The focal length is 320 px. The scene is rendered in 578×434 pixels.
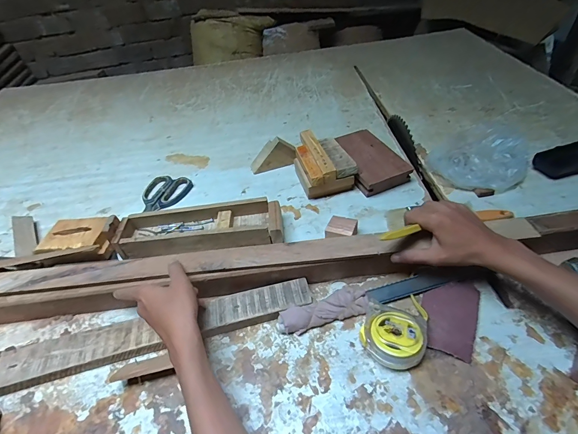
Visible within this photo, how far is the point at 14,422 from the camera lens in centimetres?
36.3

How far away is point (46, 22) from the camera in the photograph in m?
1.640

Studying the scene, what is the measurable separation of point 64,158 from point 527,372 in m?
0.965

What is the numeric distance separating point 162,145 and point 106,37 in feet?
4.827

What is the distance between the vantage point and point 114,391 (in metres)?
0.376

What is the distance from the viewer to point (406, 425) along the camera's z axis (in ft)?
1.061

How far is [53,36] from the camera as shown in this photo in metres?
1.682

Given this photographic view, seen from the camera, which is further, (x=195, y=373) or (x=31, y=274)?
(x=31, y=274)

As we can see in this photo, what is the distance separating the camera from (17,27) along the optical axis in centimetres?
161.1

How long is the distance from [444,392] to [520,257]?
169 millimetres

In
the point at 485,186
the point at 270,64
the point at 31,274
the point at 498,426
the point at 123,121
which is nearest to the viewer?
the point at 498,426

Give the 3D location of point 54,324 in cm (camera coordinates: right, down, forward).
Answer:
(-33.3, 15.3, 45.1)

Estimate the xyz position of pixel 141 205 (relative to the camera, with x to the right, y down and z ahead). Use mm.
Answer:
(-284, -23, 611)

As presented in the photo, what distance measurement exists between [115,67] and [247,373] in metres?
2.057

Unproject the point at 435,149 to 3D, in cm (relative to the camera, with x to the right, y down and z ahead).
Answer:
(29.0, -13.5, 63.0)

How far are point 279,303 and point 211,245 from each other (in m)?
0.152

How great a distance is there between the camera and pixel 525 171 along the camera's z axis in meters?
0.565

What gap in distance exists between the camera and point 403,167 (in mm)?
557

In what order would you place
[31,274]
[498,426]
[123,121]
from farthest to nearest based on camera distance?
[123,121] > [31,274] > [498,426]

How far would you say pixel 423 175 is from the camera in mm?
604

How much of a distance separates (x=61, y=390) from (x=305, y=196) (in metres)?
0.446

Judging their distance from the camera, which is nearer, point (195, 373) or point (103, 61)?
point (195, 373)

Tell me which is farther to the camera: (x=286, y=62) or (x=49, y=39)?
(x=49, y=39)
